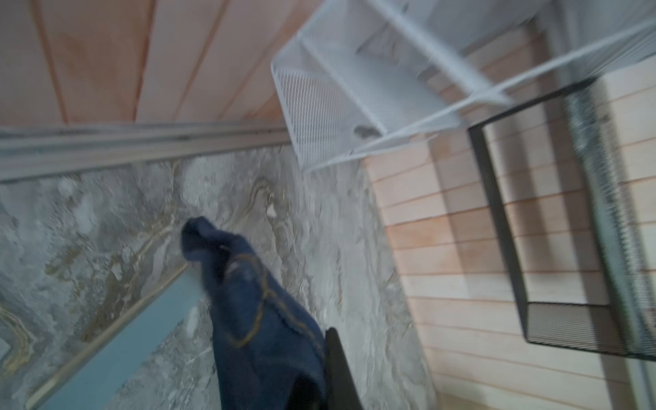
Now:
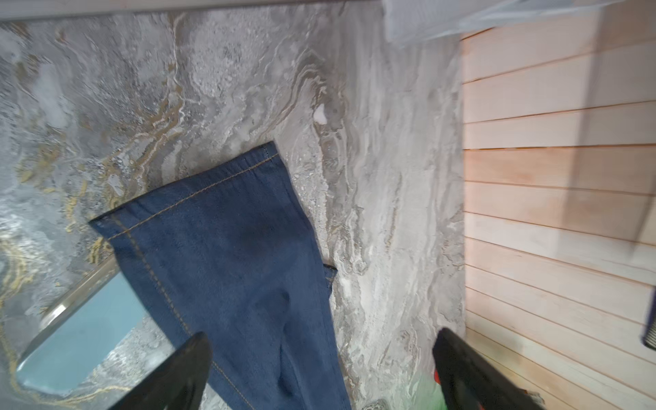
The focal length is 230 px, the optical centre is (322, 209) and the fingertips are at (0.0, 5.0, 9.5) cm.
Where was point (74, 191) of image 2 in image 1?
[84, 279]
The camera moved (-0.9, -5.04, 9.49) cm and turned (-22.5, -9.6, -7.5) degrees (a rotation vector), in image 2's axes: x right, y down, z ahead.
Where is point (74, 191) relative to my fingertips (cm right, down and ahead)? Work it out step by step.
Same point in image 1: (84, 279)
Lens distortion: small
Without the rotation = (84, 279) rotated by (22.5, 9.6, 7.5) degrees = (154, 159)
Parallax in x = 154 − 74 = 80 px
Pixels from centre = 154 − 322 = -168 px
Depth = (focal length × move right − pixels from centre × move ahead) / parallax = (230 × (-0.9) − (-168) × 9.49) / 80 = (-207 − (-1594.32)) / 80 = 1387.32 / 80 = 17.3 cm
Right of the camera = (x − centre x) × depth / focal length = (74 − 322) × 17.3 / 230 = -18.7 cm
Down from the camera = (y − centre y) × depth / focal length = (191 − 209) × 17.3 / 230 = -1.4 cm
Offset = (right, down, depth) − fingertips = (-18.7, -1.4, 17.3) − (0.0, 5.0, 9.5) = (-18.7, -6.4, 7.8) cm
Between the fingers? no
